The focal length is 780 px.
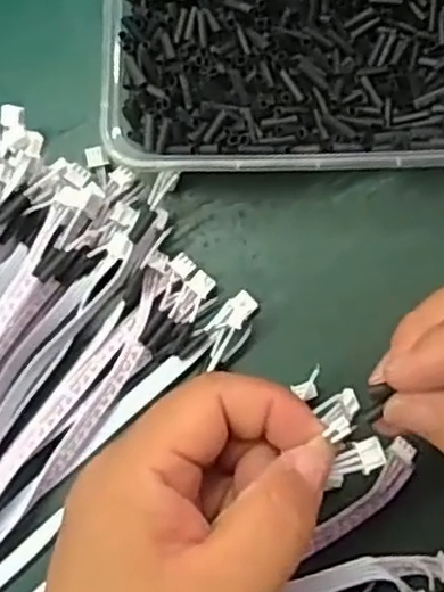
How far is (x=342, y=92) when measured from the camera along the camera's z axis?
30.5cm

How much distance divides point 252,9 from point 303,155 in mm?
64

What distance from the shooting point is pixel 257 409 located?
0.775 ft

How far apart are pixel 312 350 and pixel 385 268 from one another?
1.80 inches

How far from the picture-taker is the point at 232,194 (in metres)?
0.327

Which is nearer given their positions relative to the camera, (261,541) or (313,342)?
(261,541)

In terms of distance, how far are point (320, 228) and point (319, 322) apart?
0.039 meters

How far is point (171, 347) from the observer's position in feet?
1.021

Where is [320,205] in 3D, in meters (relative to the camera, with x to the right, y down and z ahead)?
(0.042, -0.039, 0.324)

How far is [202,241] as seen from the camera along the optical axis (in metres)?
0.324

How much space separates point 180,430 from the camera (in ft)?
0.751

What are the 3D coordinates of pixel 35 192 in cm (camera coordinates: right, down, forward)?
(-7.2, -4.1, 30.7)

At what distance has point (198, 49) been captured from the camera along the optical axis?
29.9 centimetres

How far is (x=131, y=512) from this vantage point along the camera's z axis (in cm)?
22.0

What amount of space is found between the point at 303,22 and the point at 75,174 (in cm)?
11.2

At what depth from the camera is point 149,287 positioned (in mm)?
314

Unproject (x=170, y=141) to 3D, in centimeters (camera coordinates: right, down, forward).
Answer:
(-2.0, -6.0, 29.7)

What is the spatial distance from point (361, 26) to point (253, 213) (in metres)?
0.091

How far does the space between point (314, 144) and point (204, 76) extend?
5.1 centimetres
